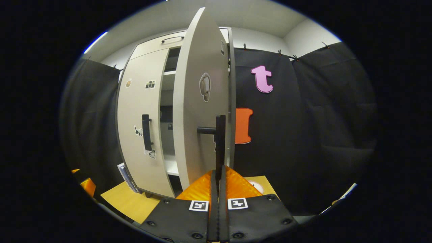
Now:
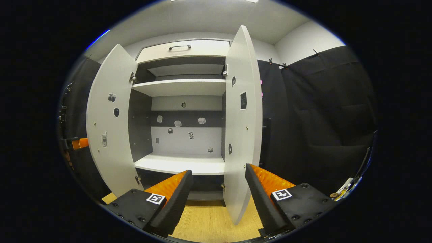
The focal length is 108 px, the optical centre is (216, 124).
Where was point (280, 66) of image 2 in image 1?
[290, 58]
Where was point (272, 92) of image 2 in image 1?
[283, 86]
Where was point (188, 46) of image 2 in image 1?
[181, 37]
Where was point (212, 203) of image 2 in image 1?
hidden
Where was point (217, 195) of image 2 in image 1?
hidden
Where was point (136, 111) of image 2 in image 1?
hidden
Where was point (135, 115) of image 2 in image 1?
hidden
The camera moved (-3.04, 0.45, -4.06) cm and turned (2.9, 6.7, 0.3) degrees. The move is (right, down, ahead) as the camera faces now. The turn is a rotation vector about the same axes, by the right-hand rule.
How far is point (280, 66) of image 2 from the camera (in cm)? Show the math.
Same point in image 1: (290, 58)
Lens distortion: too large to triangulate
Depth by eye ≈ 49.2 cm
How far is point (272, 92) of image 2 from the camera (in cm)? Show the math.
Same point in image 1: (283, 86)
Lens distortion: too large to triangulate
Depth by eye ≈ 47.5 cm
